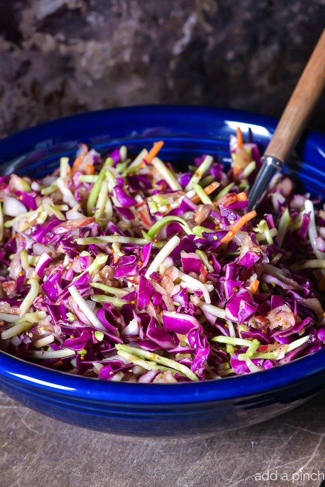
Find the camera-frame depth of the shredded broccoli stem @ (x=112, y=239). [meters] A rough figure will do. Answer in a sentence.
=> From where the picture was taken, the shredded broccoli stem @ (x=112, y=239) is about 0.52 meters away.
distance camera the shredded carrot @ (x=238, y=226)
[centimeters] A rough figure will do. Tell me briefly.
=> The depth of the shredded carrot @ (x=238, y=226) is 52 centimeters.
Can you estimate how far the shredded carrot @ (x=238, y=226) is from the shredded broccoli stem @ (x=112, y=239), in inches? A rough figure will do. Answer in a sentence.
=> A straight line from the shredded broccoli stem @ (x=112, y=239) to the shredded carrot @ (x=238, y=226) would be 3 inches long.
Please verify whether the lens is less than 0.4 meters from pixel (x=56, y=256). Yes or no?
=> no
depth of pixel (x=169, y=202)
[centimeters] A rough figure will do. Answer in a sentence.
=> Seen from the camera, pixel (x=169, y=202) lies at a depth of 56 centimeters.
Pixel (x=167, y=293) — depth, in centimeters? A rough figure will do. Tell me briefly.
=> Pixel (x=167, y=293) is at a depth of 49 centimeters.
